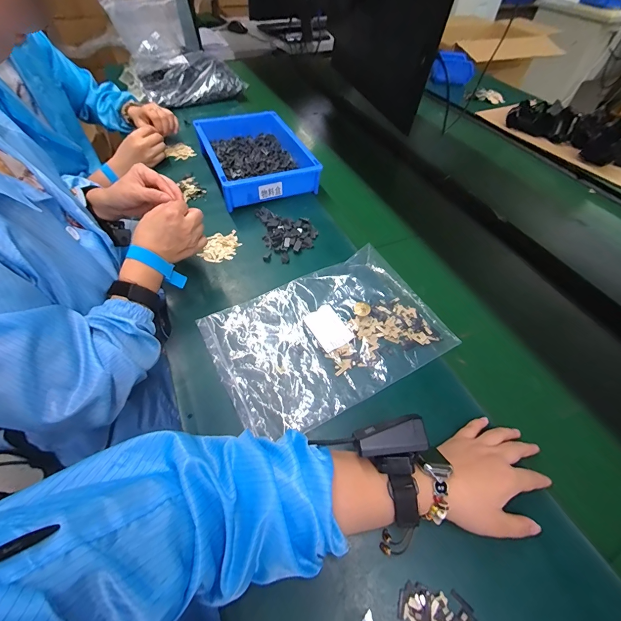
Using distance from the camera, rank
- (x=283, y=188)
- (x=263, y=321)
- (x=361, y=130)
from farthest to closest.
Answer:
(x=361, y=130), (x=283, y=188), (x=263, y=321)

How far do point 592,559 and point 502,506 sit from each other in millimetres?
134

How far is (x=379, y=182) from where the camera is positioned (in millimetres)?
966

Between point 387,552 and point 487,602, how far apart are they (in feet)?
0.318

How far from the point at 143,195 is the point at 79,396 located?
30.3 centimetres

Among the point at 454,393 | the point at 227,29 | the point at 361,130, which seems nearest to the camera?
the point at 454,393

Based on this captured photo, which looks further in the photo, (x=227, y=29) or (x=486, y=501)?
(x=227, y=29)

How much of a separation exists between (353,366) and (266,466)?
197 millimetres

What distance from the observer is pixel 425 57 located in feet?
2.356

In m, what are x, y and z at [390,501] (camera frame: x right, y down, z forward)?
(0.075, 0.178, 0.294)

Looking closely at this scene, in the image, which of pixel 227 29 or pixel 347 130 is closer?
pixel 347 130

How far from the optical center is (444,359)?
1.474ft

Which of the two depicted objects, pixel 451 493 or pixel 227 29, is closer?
pixel 451 493

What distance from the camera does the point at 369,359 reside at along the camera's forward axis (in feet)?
1.466

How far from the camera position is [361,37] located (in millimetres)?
846

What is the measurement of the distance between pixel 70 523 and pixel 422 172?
94.3 cm

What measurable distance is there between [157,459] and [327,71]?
66.48 inches

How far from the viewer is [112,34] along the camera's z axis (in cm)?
176.8

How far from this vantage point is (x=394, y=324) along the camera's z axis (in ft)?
1.580

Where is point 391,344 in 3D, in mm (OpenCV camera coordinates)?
(119, 50, 462)

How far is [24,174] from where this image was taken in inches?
14.86

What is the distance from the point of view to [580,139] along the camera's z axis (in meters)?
0.857

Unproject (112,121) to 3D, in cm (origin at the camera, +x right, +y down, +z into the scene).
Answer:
(-54.8, -52.3, 87.3)
